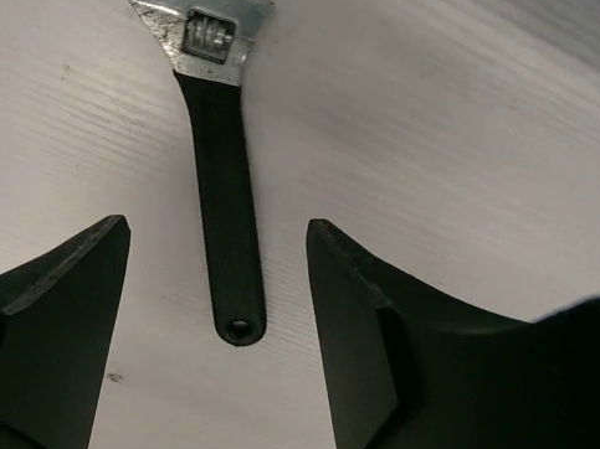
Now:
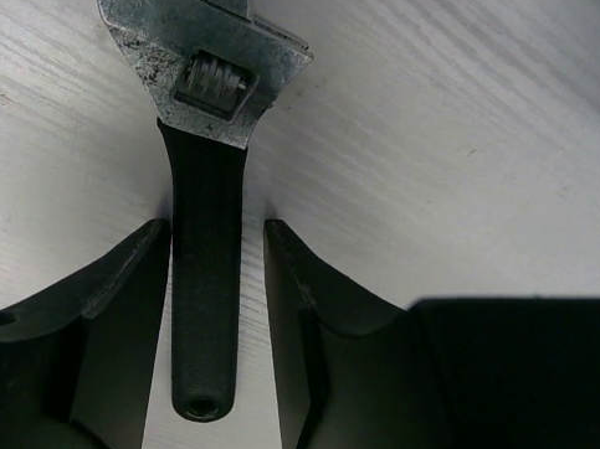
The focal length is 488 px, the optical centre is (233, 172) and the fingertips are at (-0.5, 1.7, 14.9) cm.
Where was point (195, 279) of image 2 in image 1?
[218, 207]
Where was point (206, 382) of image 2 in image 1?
[240, 300]
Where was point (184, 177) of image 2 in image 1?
[198, 114]
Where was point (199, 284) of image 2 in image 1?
[221, 213]
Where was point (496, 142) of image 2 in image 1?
[442, 64]
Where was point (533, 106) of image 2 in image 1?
[463, 29]
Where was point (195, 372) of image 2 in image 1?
[230, 296]
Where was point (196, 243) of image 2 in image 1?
[214, 169]
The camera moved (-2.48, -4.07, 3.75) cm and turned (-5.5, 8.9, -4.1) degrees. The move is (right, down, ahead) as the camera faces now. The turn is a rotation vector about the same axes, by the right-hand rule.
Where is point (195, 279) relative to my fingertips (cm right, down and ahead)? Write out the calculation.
Match in image 1: (218, 207)
Lens distortion: small
With the camera's turn undone = (218, 207) rotated by (5.5, -8.9, 4.1) degrees = (140, 156)
Shift in y = 156 − 279 = -123 px
Pixels from centre = 156 − 172 = -16 px
Depth = (focal length × move down − pixels from centre × move ahead) ÷ shift = (488 × (-4.07) − (-16) × 3.75) ÷ (-123) = (-1986.16 − (-60)) ÷ (-123) = -1926.16 ÷ (-123) = 15.7 cm
Right of the camera = (x − centre x) × depth ÷ focal length = (195 − 233) × 15.7 ÷ 488 = -1.2 cm
Down from the camera = (y − centre y) × depth ÷ focal length = (279 − 172) × 15.7 ÷ 488 = 3.4 cm
From the fingertips = (right, down, depth) − fingertips = (-1.2, 3.4, 15.7) − (-0.5, 1.7, 14.9) = (-0.7, 1.7, 0.8) cm
Would closing now pinch that exact spot? maybe
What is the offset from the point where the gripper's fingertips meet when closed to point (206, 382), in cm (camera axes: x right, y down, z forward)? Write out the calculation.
Match in image 1: (240, 300)
Lens distortion: small
With the camera's turn undone = (240, 300) rotated by (5.5, -8.9, 4.1) degrees = (157, 250)
Shift in y = 250 − 382 = -132 px
Pixels from centre = 250 − 172 = 78 px
Depth = (focal length × move down − pixels from centre × move ahead) ÷ shift = (488 × (-4.07) − 78 × 3.75) ÷ (-132) = (-1986.16 − 292.5) ÷ (-132) = -2278.66 ÷ (-132) = 17.3 cm
Right of the camera = (x − centre x) × depth ÷ focal length = (206 − 233) × 17.3 ÷ 488 = -1.0 cm
Down from the camera = (y − centre y) × depth ÷ focal length = (382 − 172) × 17.3 ÷ 488 = 7.4 cm
From the fingertips = (right, down, depth) − fingertips = (-1.0, 7.4, 17.3) − (-0.5, 1.7, 14.9) = (-0.5, 5.7, 2.4) cm
Would closing now pinch that exact spot? no
